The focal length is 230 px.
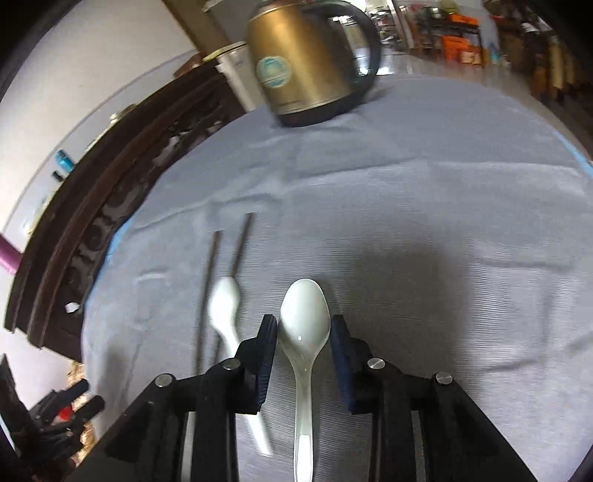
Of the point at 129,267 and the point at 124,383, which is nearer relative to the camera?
the point at 124,383

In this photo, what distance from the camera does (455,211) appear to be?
138 mm

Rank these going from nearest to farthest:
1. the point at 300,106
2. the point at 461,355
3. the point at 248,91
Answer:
the point at 461,355
the point at 300,106
the point at 248,91

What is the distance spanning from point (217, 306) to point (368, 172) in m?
0.172

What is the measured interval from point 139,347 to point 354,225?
0.248 m

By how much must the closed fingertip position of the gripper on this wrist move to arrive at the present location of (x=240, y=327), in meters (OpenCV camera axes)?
(-0.045, 0.011, 0.028)

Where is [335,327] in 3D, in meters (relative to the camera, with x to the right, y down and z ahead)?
(0.017, 0.031, 0.104)

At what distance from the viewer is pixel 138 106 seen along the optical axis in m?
0.352

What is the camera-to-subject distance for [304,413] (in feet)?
0.332

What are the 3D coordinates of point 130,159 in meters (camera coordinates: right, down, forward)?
(-0.394, -0.238, 0.380)

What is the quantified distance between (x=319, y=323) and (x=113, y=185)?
52.2 cm

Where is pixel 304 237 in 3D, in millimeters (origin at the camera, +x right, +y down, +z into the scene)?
(3, -19, 178)

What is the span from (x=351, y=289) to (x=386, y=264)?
28 millimetres

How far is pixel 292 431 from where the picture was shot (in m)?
0.106

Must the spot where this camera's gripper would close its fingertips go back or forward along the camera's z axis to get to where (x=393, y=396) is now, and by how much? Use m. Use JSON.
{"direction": "back", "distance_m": 0.071}

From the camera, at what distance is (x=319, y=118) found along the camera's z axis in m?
0.271

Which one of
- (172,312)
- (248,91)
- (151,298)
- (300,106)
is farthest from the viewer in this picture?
(248,91)

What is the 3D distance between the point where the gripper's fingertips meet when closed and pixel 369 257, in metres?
0.063

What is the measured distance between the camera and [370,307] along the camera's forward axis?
0.131 m

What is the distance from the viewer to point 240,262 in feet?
0.625

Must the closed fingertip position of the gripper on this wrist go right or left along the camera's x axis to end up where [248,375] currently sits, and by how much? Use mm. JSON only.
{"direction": "left", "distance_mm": 21}

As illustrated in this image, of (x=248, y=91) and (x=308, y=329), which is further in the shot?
(x=248, y=91)

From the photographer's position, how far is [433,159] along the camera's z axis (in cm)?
17.1

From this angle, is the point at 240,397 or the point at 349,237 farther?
the point at 349,237

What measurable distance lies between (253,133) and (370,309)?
362mm

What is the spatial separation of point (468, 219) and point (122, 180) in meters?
0.597

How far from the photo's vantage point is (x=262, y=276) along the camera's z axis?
0.174 m
